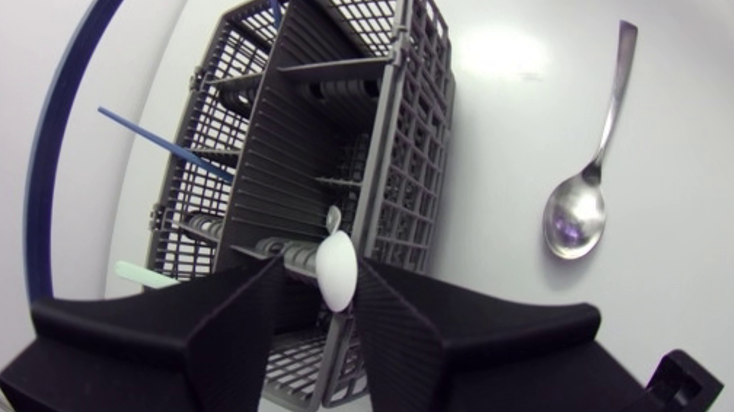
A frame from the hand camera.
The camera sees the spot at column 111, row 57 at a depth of 40.4 centimetres.
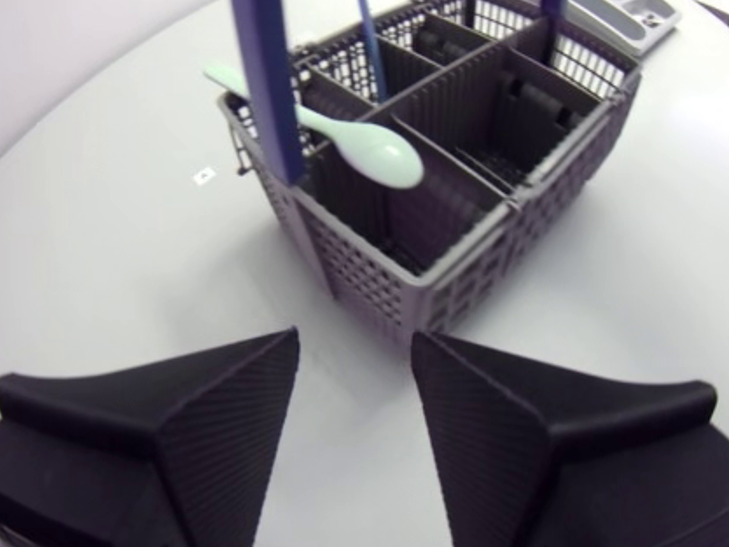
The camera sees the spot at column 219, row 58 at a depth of 41.4 centimetres.
